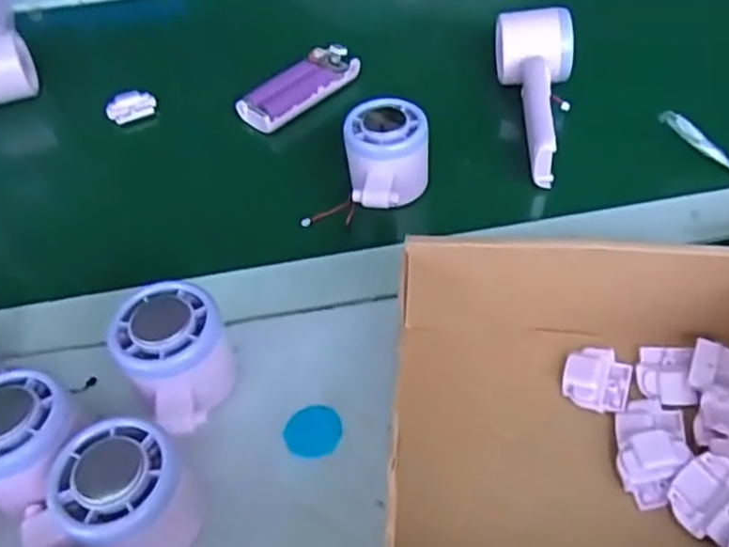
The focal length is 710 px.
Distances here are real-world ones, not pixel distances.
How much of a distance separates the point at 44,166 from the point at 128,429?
2.415ft

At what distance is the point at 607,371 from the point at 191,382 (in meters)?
0.219

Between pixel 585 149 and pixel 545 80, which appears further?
pixel 585 149

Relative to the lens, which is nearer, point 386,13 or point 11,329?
point 11,329

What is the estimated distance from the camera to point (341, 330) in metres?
0.410

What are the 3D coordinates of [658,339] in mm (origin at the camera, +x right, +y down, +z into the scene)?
(166, 37, 392)

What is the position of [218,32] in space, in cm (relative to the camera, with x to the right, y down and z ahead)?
(-16.3, -26.9, 80.0)

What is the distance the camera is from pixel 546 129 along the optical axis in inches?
18.59

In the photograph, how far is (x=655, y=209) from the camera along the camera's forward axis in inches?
18.52

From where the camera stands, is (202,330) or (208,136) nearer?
(202,330)

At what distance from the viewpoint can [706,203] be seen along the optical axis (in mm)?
466

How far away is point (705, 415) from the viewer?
1.145 ft

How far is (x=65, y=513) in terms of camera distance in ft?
1.011

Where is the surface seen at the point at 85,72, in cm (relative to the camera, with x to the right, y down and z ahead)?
(-31.8, -22.9, 82.5)

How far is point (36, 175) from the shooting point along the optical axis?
970 mm

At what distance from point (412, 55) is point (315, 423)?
617mm

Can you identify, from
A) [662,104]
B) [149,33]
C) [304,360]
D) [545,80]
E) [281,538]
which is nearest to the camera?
[281,538]

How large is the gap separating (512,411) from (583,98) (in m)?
0.631

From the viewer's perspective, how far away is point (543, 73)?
512 mm

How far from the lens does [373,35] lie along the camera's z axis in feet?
2.797

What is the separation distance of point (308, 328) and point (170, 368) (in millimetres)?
89

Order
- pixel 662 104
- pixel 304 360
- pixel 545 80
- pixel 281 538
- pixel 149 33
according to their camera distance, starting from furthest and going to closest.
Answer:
pixel 662 104 > pixel 149 33 > pixel 545 80 > pixel 304 360 > pixel 281 538

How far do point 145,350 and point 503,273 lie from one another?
0.625ft
